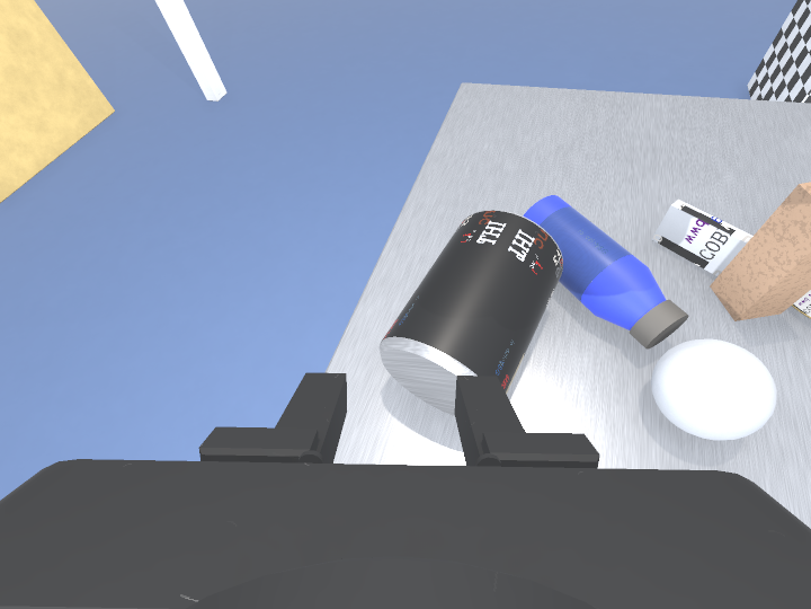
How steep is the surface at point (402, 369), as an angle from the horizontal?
Around 90°

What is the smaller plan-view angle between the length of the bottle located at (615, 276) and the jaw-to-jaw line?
Around 60°

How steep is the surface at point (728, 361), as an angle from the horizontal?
Around 9°

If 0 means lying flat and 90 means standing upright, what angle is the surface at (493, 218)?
Around 14°

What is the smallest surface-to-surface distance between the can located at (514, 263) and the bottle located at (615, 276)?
Around 0.9 centimetres

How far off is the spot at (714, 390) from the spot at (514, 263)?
Around 11.3 centimetres

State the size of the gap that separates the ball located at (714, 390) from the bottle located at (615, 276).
Around 1.0 centimetres

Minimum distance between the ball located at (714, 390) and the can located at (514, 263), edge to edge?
Around 6.6 centimetres

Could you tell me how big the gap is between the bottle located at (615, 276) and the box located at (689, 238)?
Around 5.0 centimetres

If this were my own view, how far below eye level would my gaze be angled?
Around 55°

